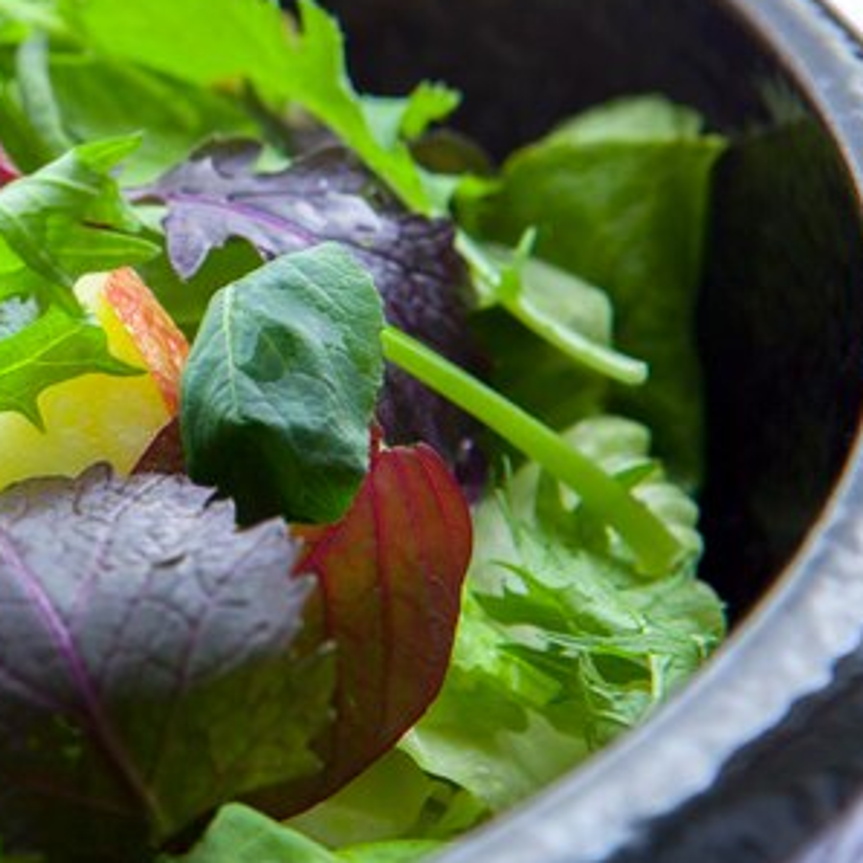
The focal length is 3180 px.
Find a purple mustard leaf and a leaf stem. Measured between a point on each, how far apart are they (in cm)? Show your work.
Purple mustard leaf: at (68, 667), depth ≈ 31.3 cm
Leaf stem: at (542, 450), depth ≈ 39.8 cm
Offset in the image plane ≈ 6.5 cm
Depth offset = 39.8 − 31.3 = 8.5 cm
Total distance = √(offset in the image plane² + depth offset²) = √(6.5² + 8.5²) = 10.7 cm
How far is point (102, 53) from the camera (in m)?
0.460
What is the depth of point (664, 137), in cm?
44.6
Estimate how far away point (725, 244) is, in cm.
43.7
